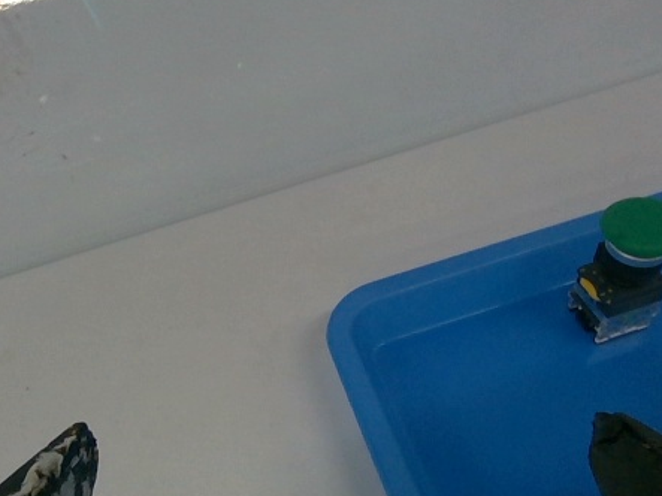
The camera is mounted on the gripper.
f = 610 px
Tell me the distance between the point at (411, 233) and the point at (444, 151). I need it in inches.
About 3.8 in apart.
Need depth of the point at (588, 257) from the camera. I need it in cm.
Estimated at 35.9 cm.
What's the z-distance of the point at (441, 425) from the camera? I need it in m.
Somewhere near 0.309 m.
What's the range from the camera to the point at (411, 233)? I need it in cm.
The camera is 41.6 cm from the point at (411, 233).
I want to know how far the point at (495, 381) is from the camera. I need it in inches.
The point at (495, 381) sits about 12.7 in away.
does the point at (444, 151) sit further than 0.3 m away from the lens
Yes
